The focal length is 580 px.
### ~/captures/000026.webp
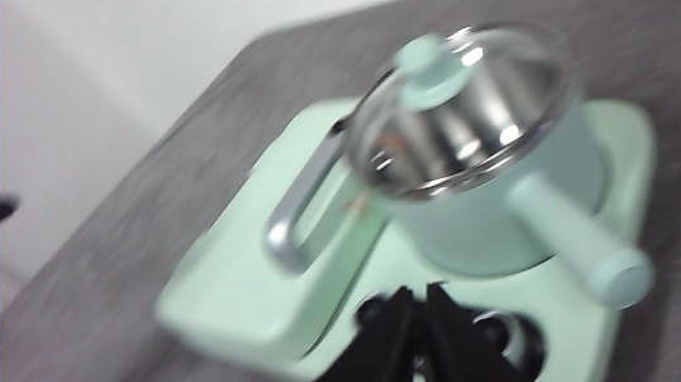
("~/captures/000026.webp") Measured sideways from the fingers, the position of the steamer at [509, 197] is 5.1 cm to the right.
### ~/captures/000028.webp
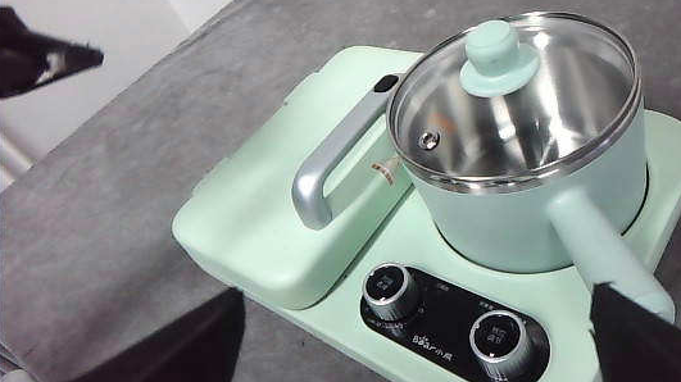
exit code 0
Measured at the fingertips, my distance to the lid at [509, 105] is 23.9 cm.
